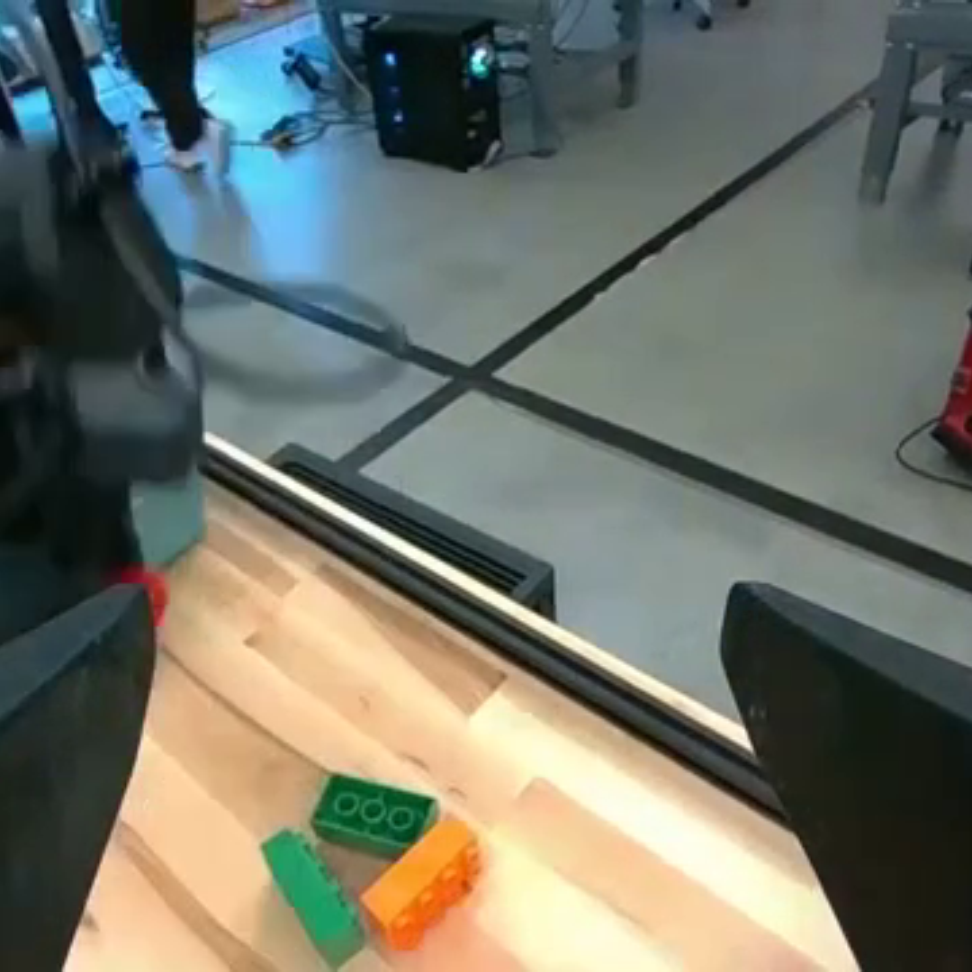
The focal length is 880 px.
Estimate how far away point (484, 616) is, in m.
0.581
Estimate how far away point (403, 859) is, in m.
0.441
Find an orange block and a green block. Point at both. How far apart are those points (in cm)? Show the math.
Orange block: at (425, 881), depth ≈ 43.2 cm
Green block: at (371, 819), depth ≈ 47.0 cm
Offset across the image ≈ 3.1 cm
Depth offset = 47.0 - 43.2 = 3.8 cm
Straight-line distance = √(offset across the image² + depth offset²) = √(3.1² + 3.8²) = 4.9 cm
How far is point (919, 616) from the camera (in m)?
1.523
